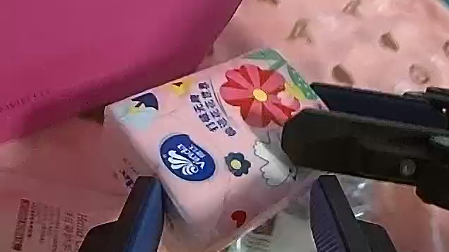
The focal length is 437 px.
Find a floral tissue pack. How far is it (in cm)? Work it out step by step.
Position in the image: (229, 150)
Edge pixels: (192, 73), (266, 220)
Apparent span = √((266 − 192)² + (220 − 73)²) = 165 px
Physical span ≈ 5.4 cm
Depth = focal length × physical span / apparent span = 437 × 5.4 / 165 = 14.3 cm
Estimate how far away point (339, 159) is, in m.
0.124
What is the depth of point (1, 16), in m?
0.110
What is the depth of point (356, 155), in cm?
12.1
